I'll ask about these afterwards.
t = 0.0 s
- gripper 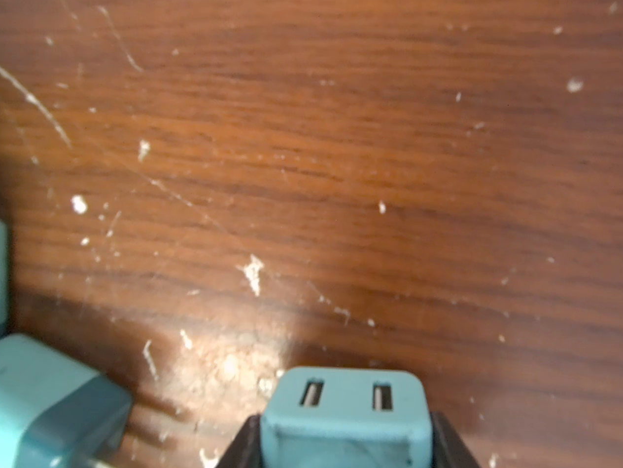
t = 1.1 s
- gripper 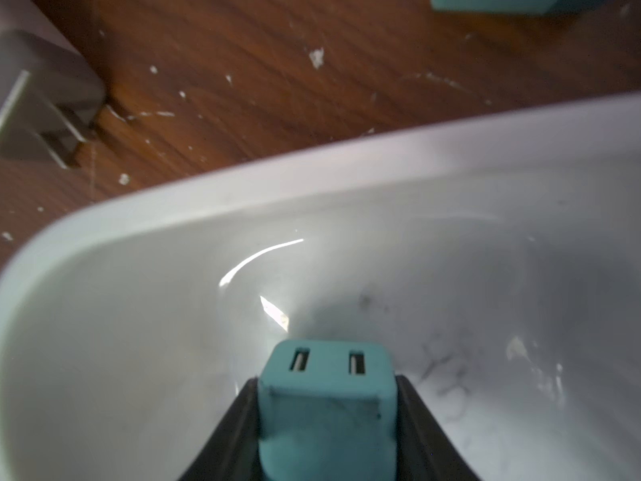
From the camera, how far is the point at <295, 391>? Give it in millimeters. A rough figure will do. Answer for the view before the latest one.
83 mm
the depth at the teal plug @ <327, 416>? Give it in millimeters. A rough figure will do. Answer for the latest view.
70 mm
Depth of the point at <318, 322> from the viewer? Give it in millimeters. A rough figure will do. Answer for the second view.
109 mm
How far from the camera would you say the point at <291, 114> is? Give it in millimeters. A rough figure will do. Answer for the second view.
94 mm
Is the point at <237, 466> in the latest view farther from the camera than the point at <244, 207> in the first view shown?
no
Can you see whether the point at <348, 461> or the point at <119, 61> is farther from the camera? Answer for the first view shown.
the point at <119, 61>
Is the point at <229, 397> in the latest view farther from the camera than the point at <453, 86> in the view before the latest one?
yes
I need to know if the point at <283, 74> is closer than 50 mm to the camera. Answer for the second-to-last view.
no
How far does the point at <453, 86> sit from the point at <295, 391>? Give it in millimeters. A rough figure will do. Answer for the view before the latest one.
81 mm
